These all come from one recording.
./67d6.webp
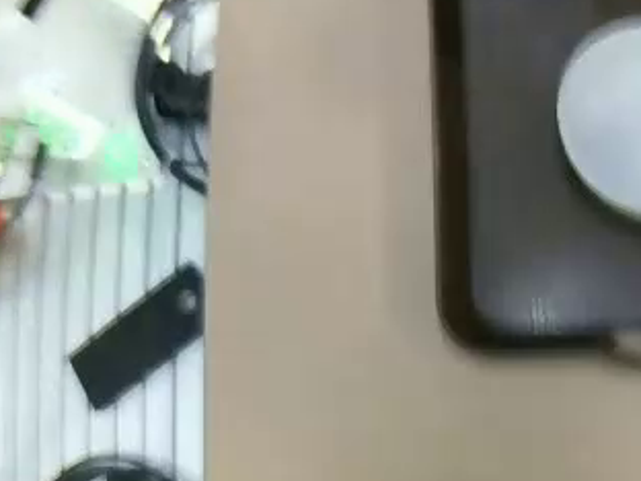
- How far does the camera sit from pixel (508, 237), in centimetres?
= 44.4
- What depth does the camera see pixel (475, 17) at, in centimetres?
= 48.7
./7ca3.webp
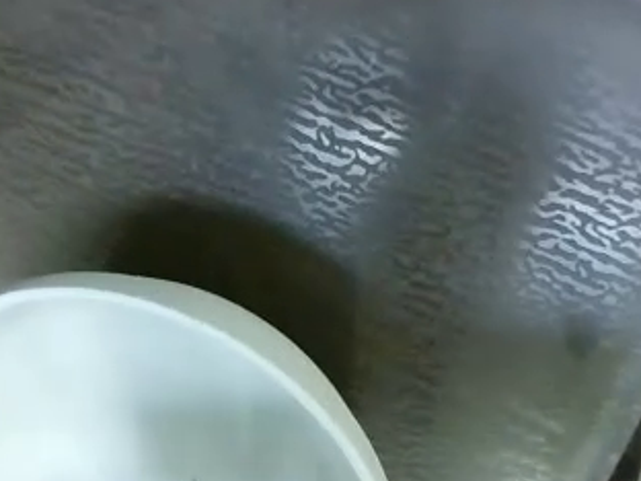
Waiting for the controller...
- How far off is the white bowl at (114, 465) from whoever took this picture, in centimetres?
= 16.9
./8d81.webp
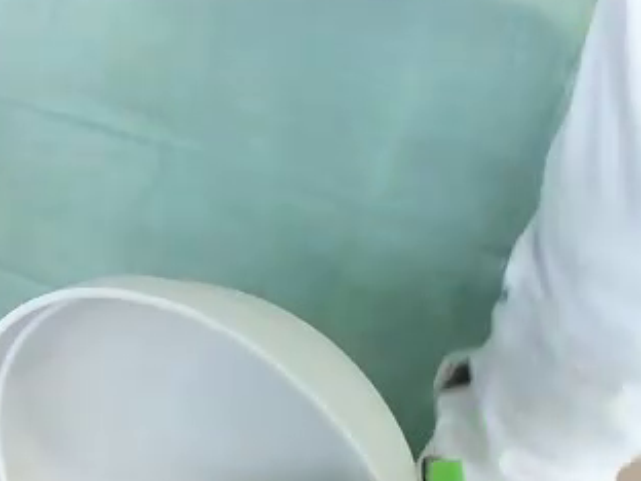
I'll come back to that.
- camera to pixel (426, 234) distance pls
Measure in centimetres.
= 37.9
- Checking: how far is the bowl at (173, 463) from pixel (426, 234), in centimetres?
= 23.2
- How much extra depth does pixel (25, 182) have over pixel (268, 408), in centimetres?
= 27.4
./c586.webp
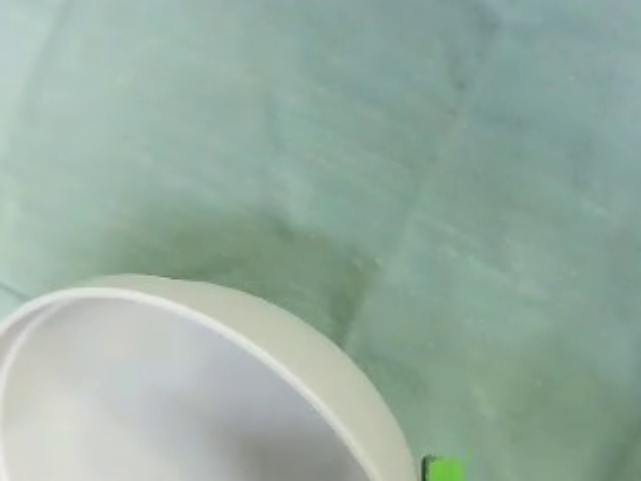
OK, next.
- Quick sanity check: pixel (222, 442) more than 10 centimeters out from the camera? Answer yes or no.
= Yes.
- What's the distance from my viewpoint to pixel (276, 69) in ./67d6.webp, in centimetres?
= 52.2
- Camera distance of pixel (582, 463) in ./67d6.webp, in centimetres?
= 40.1
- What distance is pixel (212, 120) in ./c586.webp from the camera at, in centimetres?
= 19.0
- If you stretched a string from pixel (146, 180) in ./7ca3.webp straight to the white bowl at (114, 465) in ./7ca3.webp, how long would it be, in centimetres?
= 6.8
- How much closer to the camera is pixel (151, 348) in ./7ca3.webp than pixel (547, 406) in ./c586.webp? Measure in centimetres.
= 2.6
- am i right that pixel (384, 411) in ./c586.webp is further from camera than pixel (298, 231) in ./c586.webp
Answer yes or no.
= No.
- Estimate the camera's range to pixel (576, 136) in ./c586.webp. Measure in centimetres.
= 16.9
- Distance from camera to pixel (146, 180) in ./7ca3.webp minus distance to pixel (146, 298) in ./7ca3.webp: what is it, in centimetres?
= 5.0
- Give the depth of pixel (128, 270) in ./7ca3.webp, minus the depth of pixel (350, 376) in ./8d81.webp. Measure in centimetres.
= 4.5
